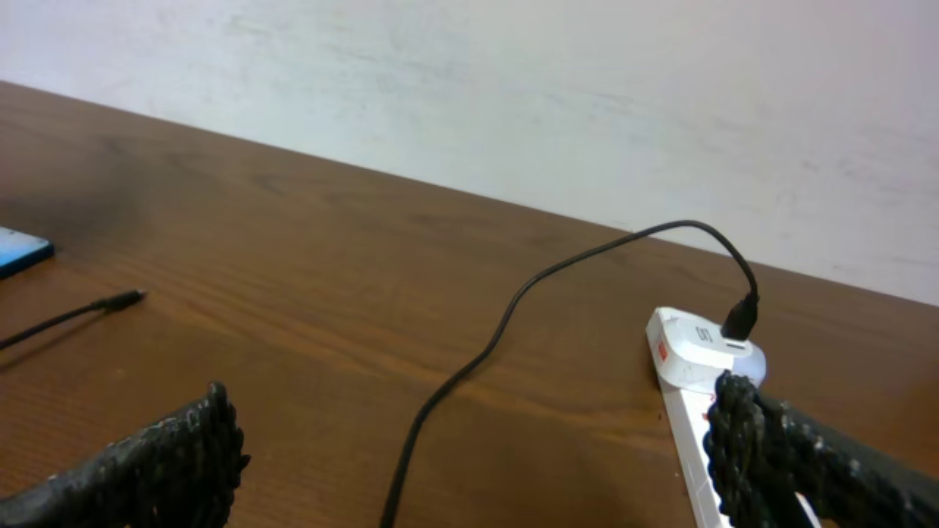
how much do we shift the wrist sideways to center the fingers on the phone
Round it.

left 0.34 meters

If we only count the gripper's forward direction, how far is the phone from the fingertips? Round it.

around 0.26 meters

